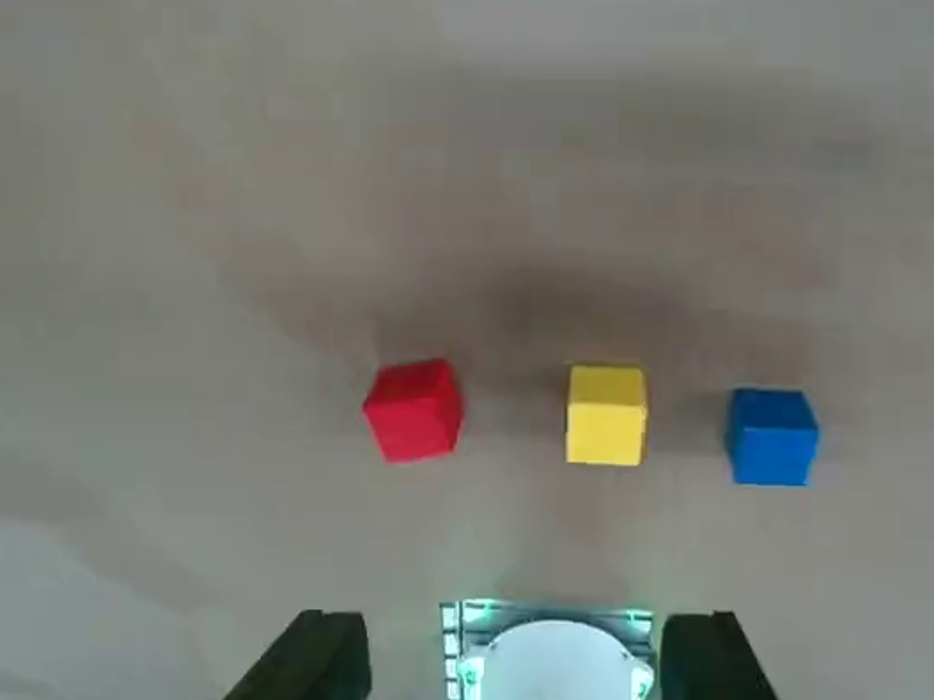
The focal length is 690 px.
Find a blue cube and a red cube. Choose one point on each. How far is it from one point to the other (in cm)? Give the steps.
Blue cube: pixel (773, 429), depth ≈ 44.7 cm
Red cube: pixel (413, 404), depth ≈ 43.6 cm
Offset across the image ≈ 23.2 cm
Depth offset = 44.7 - 43.6 = 1.1 cm
Straight-line distance = √(offset across the image² + depth offset²) = √(23.2² + 1.1²) = 23.2 cm
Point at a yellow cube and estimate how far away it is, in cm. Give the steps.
Position in the image: (607, 408)
Edges: (604, 462), (609, 367)
Apparent size = √((609 - 604)² + (462 - 367)²) = 95 px
Real size ≈ 6.6 cm
Distance from the camera = focal length · real size / apparent size = 690 · 6.6 / 95 = 47.9 cm
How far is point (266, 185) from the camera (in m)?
0.413
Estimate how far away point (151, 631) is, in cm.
67.0
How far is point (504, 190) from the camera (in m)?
0.410
